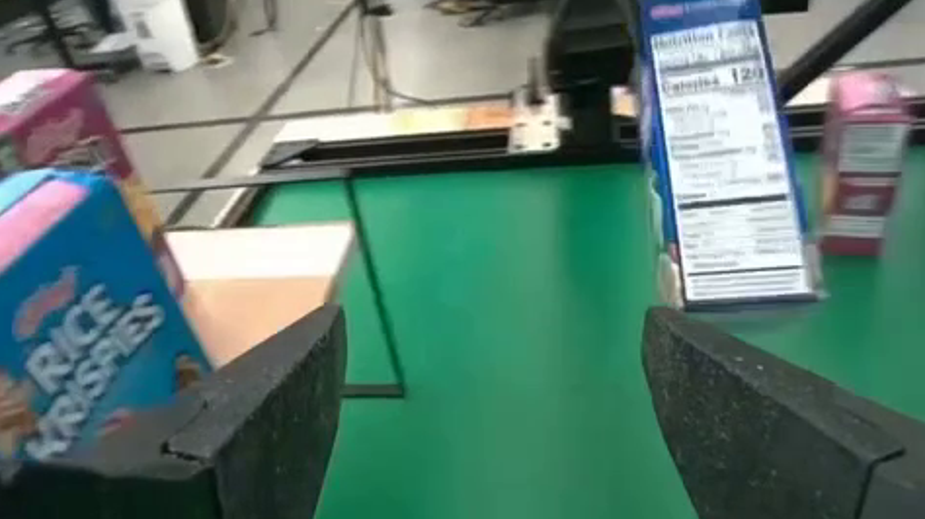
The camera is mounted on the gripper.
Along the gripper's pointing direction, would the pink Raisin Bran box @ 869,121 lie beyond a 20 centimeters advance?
Yes
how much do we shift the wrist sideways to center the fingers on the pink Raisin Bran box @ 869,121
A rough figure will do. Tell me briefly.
Looks like 29 centimeters right.
